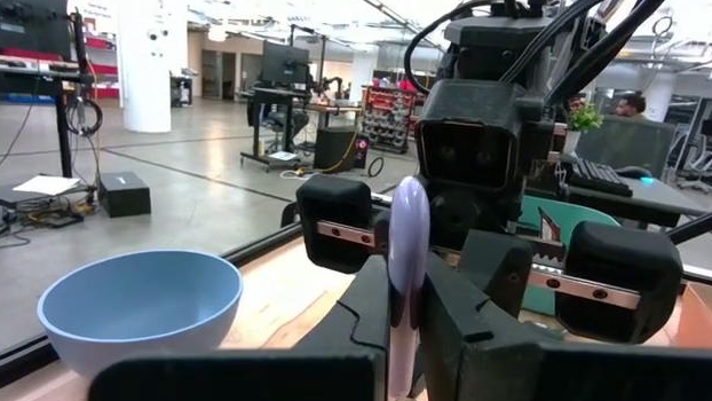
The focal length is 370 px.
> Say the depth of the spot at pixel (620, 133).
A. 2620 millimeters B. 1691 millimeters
B.
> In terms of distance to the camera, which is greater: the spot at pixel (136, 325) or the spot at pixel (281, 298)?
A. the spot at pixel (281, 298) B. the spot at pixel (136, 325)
A.
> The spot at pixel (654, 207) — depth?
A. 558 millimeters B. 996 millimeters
B.
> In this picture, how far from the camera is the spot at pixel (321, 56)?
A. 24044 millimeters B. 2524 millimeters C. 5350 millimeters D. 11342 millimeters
C.
